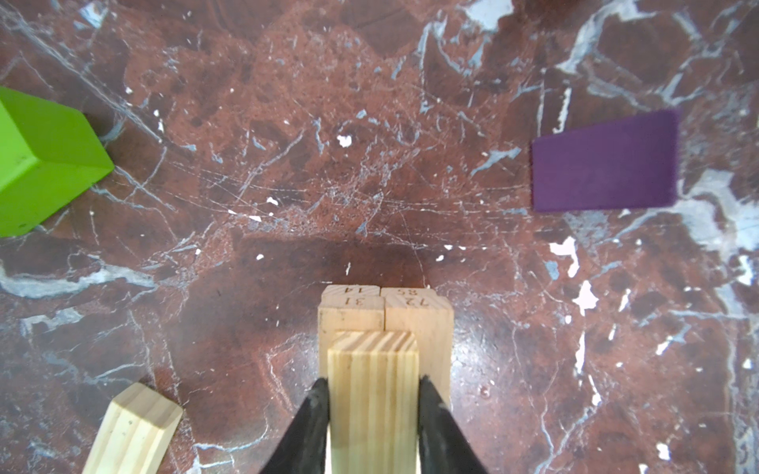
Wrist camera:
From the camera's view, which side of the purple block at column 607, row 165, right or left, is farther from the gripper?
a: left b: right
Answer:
b
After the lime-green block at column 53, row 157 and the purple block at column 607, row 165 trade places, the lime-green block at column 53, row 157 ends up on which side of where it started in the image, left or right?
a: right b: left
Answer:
a
